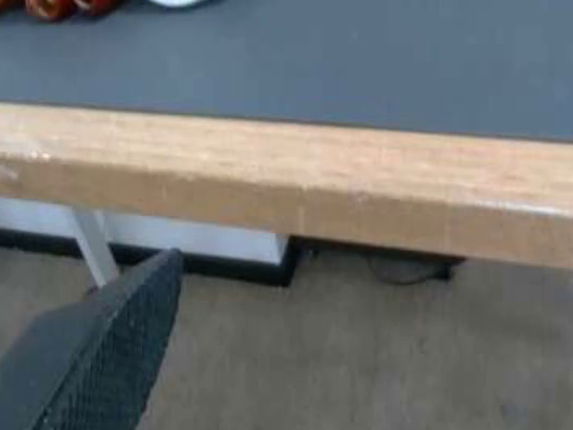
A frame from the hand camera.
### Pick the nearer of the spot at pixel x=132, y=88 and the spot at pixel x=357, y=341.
The spot at pixel x=132, y=88

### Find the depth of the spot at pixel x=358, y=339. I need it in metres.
1.055 meters

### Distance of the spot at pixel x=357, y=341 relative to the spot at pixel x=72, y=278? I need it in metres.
0.714 meters

